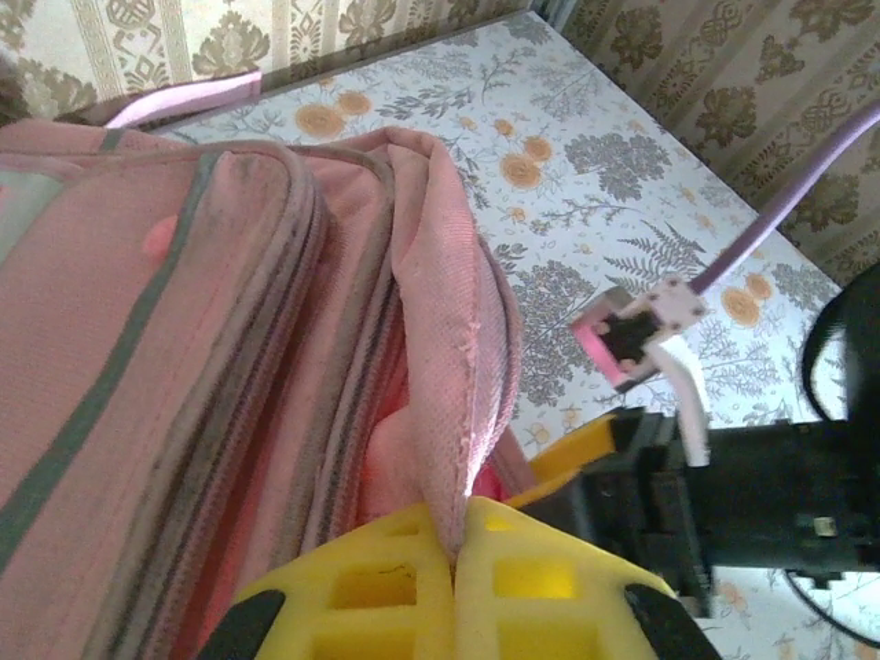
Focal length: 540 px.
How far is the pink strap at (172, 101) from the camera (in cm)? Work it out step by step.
True span ≈ 11.5 cm
Endpoints: (119, 113), (260, 83)
Span in pixels = √((260 − 119)² + (113 − 83)²) = 144 px
Distance = focal length × true span / span in pixels = 540 × 11.5 / 144 = 43.1 cm
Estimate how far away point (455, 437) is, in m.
0.08
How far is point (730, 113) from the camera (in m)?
0.60
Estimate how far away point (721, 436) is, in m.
0.22
